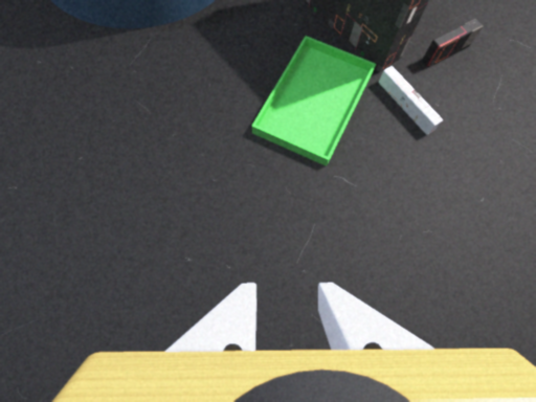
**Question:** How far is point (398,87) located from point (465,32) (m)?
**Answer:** 0.082

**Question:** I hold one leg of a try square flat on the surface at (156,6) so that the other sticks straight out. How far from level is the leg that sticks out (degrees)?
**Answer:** 2

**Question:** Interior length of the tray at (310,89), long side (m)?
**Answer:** 0.106

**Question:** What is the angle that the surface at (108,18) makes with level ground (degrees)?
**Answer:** 89

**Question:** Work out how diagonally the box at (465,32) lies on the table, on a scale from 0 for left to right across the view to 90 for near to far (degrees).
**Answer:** 31

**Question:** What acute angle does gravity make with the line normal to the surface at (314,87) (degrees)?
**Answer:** 0

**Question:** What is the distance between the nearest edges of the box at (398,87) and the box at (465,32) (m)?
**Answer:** 0.041

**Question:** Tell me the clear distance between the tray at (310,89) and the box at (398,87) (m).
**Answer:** 0.009

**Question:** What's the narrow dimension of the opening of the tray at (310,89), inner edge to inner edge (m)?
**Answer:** 0.066

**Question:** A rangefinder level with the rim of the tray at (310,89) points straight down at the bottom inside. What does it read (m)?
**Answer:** 0.010

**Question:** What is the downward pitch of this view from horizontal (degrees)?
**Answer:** 68

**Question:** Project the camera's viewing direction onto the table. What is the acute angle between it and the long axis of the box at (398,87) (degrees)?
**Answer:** 38

